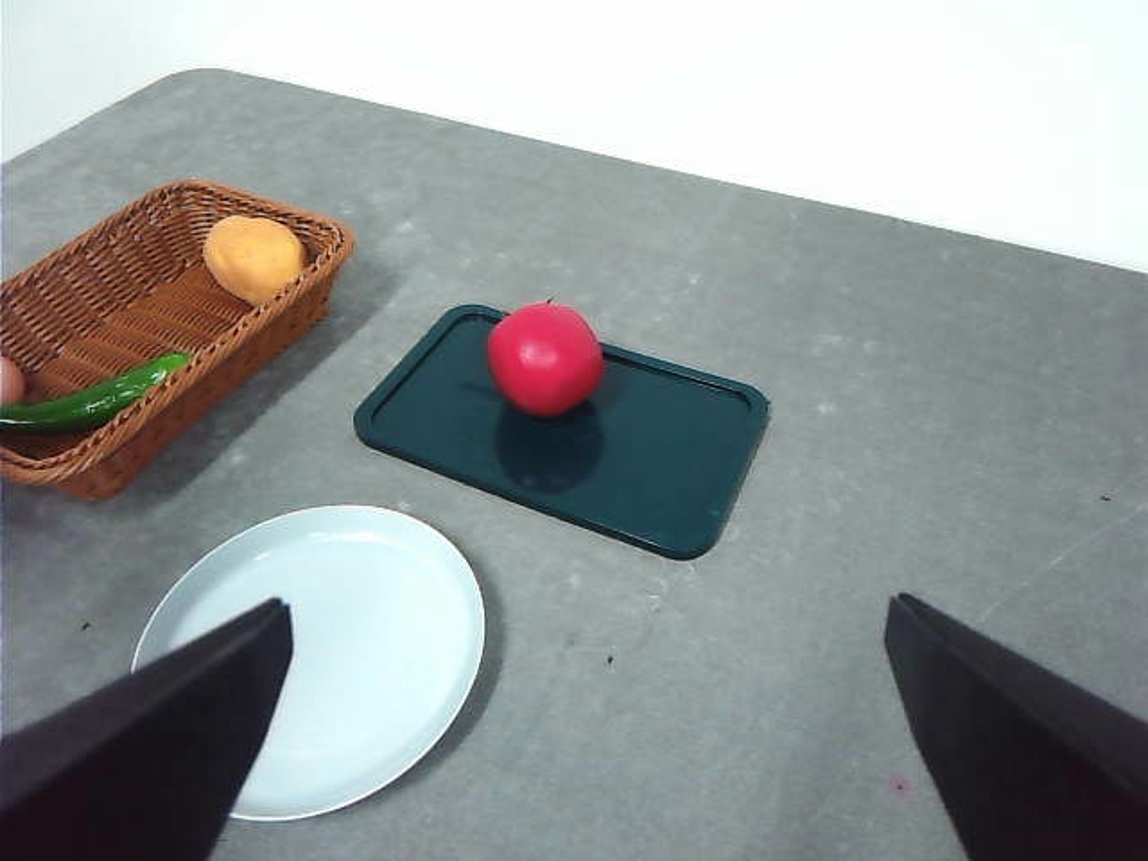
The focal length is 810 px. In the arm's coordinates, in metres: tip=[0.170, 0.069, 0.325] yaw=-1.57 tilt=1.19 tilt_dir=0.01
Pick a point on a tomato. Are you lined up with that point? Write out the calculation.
Tomato: at (547, 356)
Where the gripper would land if lowered vertically: below the image
Gap right in the image ≈ -0.034 m
Gap up in the image ≈ 0.349 m
Image right, in the arm's axes = (cos(yaw), sin(yaw)) = (cos(-1.57), sin(-1.57)) = (0.001, -1.000)
Image up, in the arm's axes = (-sin(yaw), cos(yaw)) = (1.000, 0.001)
Move = gap right × image right + gap up × image up = -0.034 × (0.001, -1.000) + 0.349 × (1.000, 0.001) = (0.349, 0.034) m
Target = tip + move = (0.170, 0.069) + (0.349, 0.034) = (0.519, 0.103) m
Distance to move = √(0.349² + 0.034²) = 0.351 m
Lined up (within 0.02 m)? 0.351 ≥ 0.02, so no
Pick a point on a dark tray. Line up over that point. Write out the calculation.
Dark tray: at (668, 454)
Where the gripper would land if lowered vertically: below the image
Gap right in the image ≈ 0.045 m
Gap up in the image ≈ 0.322 m
Image right, in the arm's axes = (cos(yaw), sin(yaw)) = (cos(-1.57), sin(-1.57)) = (0.001, -1.000)
Image up, in the arm's axes = (-sin(yaw), cos(yaw)) = (1.000, 0.001)
Move = gap right × image right + gap up × image up = 0.045 × (0.001, -1.000) + 0.322 × (1.000, 0.001) = (0.322, -0.045) m
Target = tip + move = (0.170, 0.069) + (0.322, -0.045) = (0.492, 0.024) m
Distance to move = √(0.322² + (-0.045)²) = 0.325 m
Lined up to begin with (within 0.02 m)? 0.325 ≥ 0.02, so no
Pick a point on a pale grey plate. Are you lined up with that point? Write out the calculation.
Pale grey plate: at (325, 648)
Where the gripper would land if lowered vertically: below the image
Gap right in the image ≈ -0.155 m
Gap up in the image ≈ 0.176 m
Image right, in the arm's axes = (cos(yaw), sin(yaw)) = (cos(-1.57), sin(-1.57)) = (0.001, -1.000)
Image up, in the arm's axes = (-sin(yaw), cos(yaw)) = (1.000, 0.001)
Move = gap right × image right + gap up × image up = -0.155 × (0.001, -1.000) + 0.176 × (1.000, 0.001) = (0.176, 0.155) m
Target = tip + move = (0.170, 0.069) + (0.176, 0.155) = (0.346, 0.224) m
Distance to move = √(0.176² + 0.155²) = 0.235 m
Lined up (within 0.02 m)? 0.235 ≥ 0.02, so no
